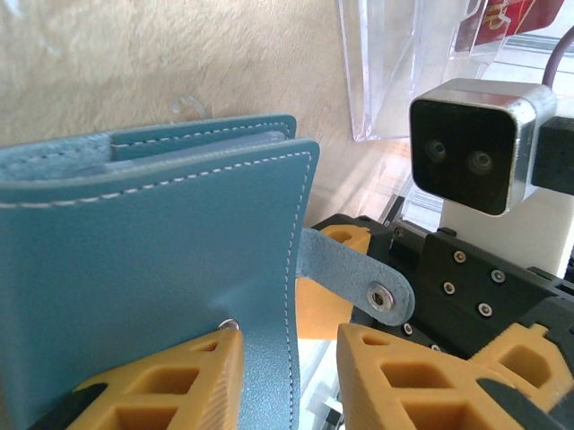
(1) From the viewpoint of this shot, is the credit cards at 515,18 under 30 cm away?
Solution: Yep
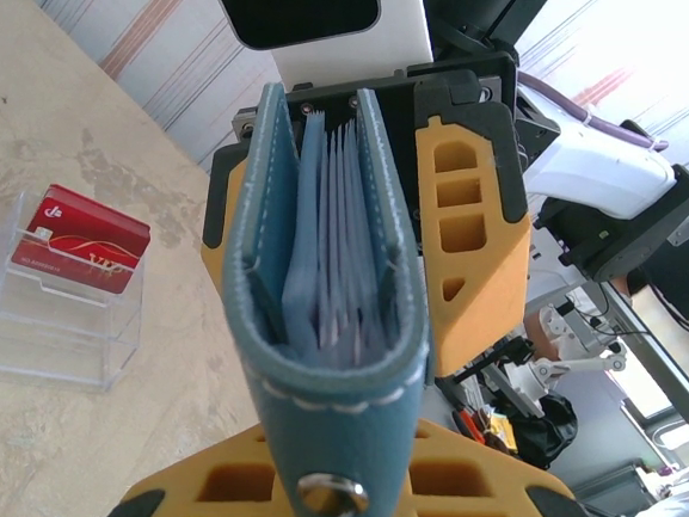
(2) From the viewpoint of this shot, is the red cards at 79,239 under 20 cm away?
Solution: Nope
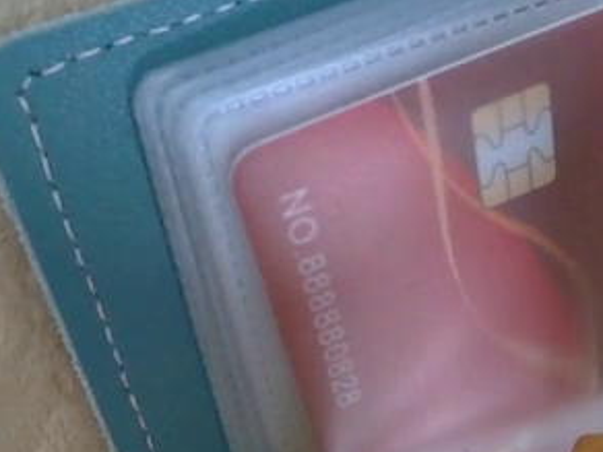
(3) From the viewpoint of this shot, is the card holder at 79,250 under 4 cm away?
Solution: Nope
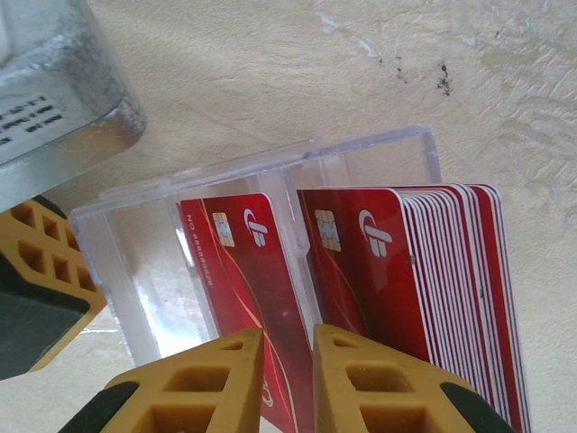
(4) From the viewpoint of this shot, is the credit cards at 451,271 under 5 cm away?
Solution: Nope
